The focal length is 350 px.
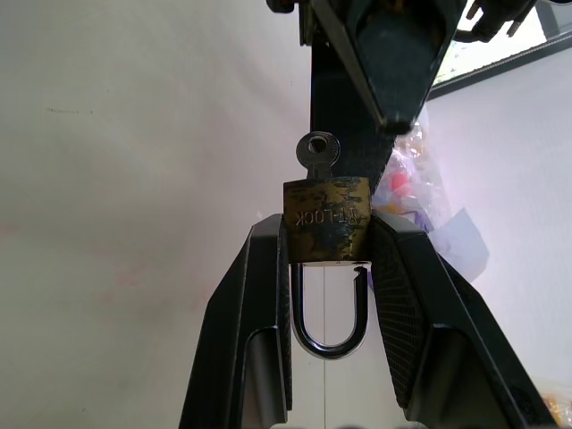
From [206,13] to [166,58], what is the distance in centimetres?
8.8

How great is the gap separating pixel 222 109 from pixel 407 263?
0.24 metres

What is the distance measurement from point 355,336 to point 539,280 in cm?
70.4

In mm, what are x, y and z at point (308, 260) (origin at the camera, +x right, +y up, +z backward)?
(7, -12, -92)

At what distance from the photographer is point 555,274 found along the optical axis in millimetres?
622

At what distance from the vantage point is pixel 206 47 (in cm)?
28.3

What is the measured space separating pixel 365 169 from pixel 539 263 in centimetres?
70.6

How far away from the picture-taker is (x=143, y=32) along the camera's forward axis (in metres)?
0.23

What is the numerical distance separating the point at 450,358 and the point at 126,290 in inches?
5.77

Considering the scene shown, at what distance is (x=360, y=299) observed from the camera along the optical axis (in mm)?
94

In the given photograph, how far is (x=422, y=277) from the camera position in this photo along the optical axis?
0.216ft

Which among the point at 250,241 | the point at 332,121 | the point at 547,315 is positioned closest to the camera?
the point at 250,241

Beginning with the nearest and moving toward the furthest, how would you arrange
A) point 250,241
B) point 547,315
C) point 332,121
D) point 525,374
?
point 525,374 → point 250,241 → point 332,121 → point 547,315

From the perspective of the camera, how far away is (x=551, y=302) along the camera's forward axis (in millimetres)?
610

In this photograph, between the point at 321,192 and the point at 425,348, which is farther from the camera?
the point at 321,192

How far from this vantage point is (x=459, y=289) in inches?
2.54

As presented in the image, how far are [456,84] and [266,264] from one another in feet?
3.25

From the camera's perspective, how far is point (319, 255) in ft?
0.30

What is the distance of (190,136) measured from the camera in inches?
9.37

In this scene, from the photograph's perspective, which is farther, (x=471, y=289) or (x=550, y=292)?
(x=550, y=292)

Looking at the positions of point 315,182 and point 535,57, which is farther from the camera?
point 535,57

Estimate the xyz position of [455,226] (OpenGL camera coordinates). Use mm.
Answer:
(200, -14, -403)

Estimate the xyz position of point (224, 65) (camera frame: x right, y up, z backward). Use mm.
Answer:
(-48, 126, -299)
